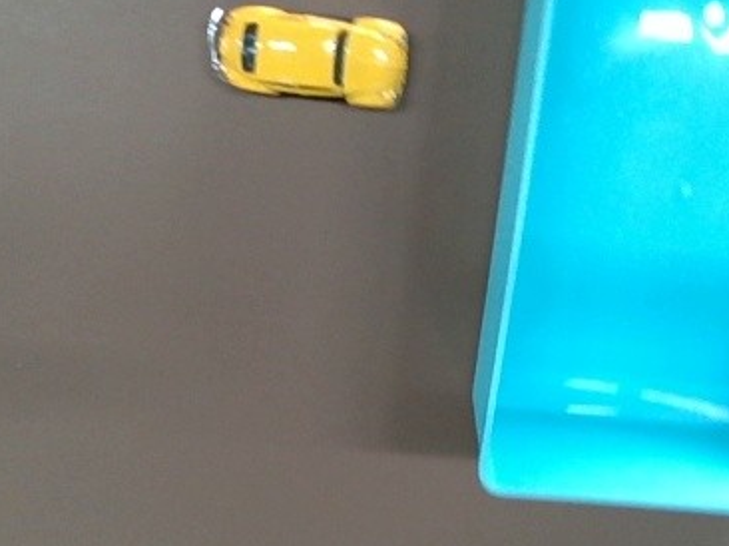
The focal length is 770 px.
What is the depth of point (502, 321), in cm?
38.2
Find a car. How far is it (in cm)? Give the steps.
Position in the image: (311, 56)
Endpoints: (210, 46), (410, 67)
Span in pixels = sqrt((410 - 210)**2 + (67 - 46)**2) = 201 px
Real span ~ 11.7 cm
Distance = focal length * real span / span in pixels = 770 * 11.7 / 201 = 44.8 cm
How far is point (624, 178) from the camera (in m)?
0.47
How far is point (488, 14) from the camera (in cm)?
44.5
